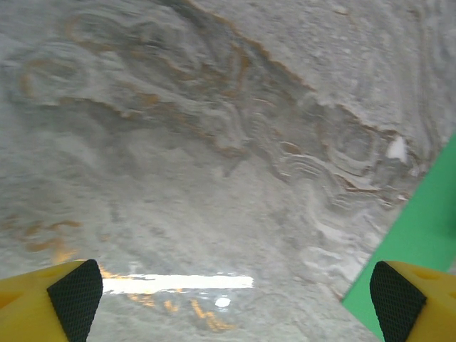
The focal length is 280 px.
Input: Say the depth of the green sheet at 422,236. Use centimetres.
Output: 22.7
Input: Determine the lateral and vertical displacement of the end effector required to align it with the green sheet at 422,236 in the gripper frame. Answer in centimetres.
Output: 15.4 right; 7.5 down
